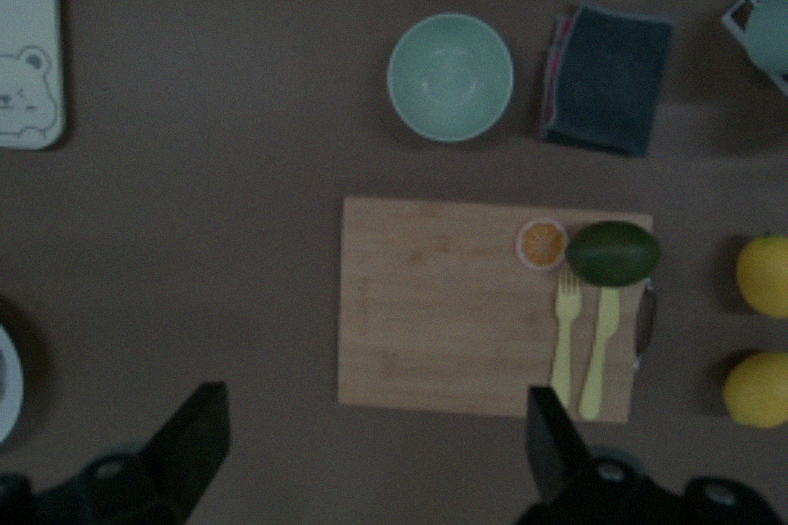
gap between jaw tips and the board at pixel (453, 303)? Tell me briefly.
Measured at the fingertips, my distance to the board at pixel (453, 303) is 39.7 centimeters.
